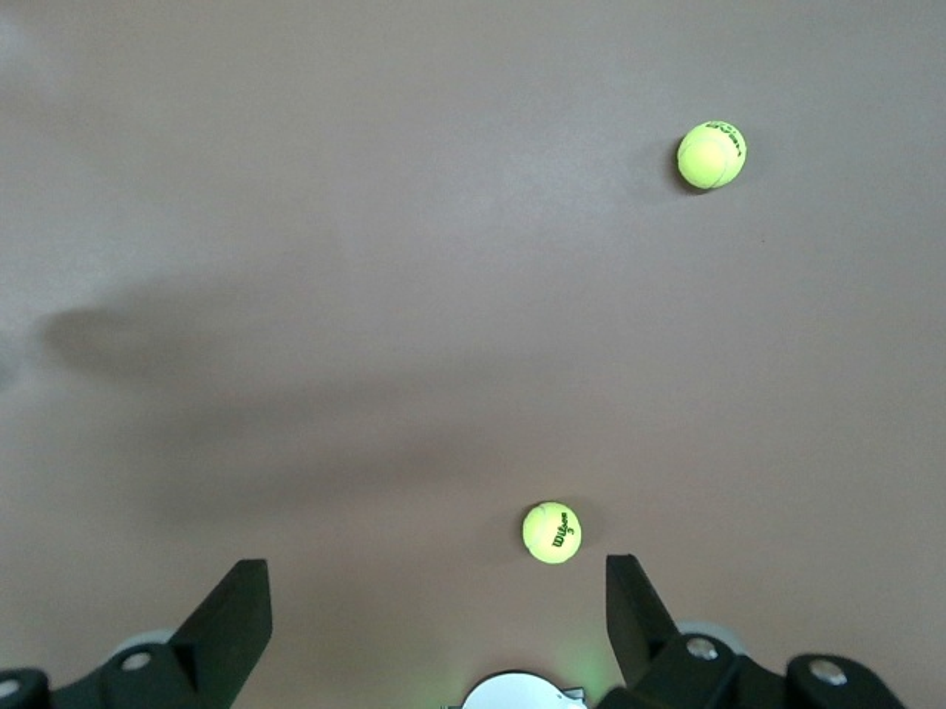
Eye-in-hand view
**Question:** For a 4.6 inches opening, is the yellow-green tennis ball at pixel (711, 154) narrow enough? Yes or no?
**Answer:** Yes.

